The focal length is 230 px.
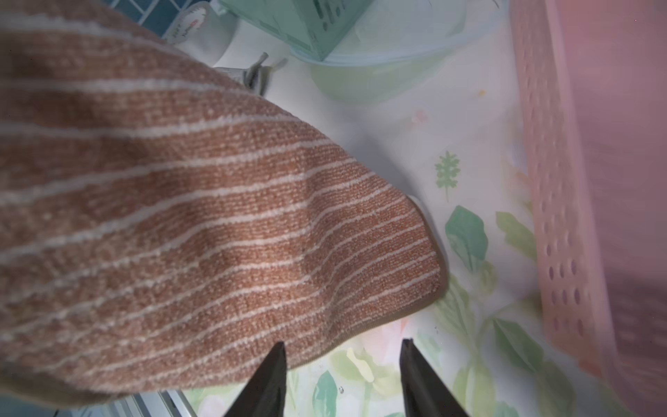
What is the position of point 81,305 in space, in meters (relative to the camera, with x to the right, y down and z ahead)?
(-0.091, 0.030, 0.083)

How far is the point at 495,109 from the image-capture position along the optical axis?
0.220m

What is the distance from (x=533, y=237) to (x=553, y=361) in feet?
0.264

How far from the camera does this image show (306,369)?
21.3cm

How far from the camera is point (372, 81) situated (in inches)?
11.11

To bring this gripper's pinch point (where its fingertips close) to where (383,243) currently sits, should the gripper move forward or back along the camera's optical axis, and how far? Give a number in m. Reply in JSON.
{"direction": "forward", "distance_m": 0.090}

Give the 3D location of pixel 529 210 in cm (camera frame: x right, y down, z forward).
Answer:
(15.6, -0.4, 18.8)

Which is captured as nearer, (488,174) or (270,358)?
(270,358)

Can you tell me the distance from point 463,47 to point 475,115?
3.27 inches

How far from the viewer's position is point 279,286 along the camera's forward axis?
0.467ft

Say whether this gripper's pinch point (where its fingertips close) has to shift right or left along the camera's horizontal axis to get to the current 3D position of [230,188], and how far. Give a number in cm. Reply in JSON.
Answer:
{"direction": "left", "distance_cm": 4.6}

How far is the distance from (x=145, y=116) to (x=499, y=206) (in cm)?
23.5

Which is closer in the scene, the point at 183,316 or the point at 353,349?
the point at 183,316

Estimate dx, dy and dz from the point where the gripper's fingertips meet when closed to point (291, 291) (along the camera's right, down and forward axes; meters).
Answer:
(-0.029, -0.006, 0.053)

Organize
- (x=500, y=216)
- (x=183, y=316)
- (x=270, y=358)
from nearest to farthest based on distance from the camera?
(x=270, y=358) → (x=183, y=316) → (x=500, y=216)

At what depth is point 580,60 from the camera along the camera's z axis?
0.666 feet

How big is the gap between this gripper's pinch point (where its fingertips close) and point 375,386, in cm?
12.9

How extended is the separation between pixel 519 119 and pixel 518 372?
0.193 meters

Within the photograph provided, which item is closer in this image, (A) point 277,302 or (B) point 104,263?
(B) point 104,263

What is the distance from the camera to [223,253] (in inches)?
4.51

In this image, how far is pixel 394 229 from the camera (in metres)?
0.187

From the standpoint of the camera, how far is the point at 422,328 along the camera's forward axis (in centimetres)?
19.1

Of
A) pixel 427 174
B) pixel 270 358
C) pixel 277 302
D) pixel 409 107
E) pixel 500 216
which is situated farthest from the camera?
pixel 409 107

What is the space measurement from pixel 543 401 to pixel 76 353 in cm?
25.5

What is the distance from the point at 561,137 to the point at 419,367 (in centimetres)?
14.5

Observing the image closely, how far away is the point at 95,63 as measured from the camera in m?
0.081

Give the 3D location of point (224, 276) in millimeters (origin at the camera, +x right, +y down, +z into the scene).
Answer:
(-56, 29, 118)
